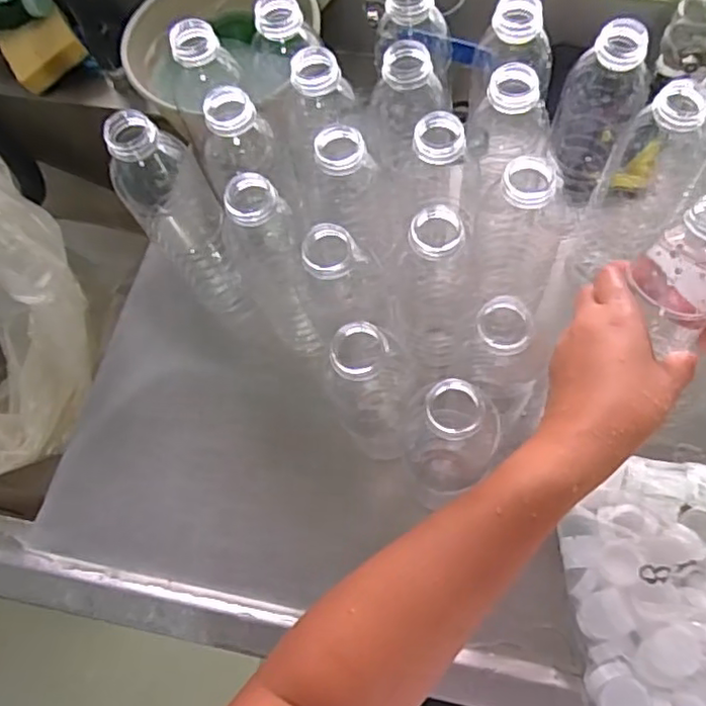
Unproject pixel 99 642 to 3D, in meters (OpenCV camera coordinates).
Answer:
(-0.634, 0.730, 1.621)

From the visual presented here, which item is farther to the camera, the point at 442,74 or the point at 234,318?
the point at 234,318

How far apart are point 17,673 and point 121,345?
51.29 inches

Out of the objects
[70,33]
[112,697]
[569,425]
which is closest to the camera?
[569,425]

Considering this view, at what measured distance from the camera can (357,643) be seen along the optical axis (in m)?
0.310

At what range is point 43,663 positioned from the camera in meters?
1.536

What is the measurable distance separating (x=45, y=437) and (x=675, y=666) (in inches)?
22.60

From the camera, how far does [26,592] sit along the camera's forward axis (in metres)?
0.526

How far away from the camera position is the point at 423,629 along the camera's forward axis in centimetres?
30.7

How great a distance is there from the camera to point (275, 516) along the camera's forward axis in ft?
1.733

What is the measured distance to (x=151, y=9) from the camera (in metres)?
0.589

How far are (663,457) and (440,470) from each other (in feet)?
0.604

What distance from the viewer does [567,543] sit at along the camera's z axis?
470mm

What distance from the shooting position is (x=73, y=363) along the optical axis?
1.998 ft

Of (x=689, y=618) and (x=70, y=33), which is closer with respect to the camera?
(x=689, y=618)

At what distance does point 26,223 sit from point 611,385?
0.513 m

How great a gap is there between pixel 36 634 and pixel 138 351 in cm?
124.3

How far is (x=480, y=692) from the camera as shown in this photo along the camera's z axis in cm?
44.8

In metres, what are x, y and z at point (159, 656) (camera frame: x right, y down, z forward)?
(-0.514, 0.813, 1.709)

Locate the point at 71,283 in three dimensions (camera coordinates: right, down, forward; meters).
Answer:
(-0.255, -0.062, 0.601)

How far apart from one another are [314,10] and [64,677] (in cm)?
162.1

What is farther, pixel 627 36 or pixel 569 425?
pixel 627 36

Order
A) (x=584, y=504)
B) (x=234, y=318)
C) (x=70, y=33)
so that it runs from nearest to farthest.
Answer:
(x=584, y=504) → (x=234, y=318) → (x=70, y=33)
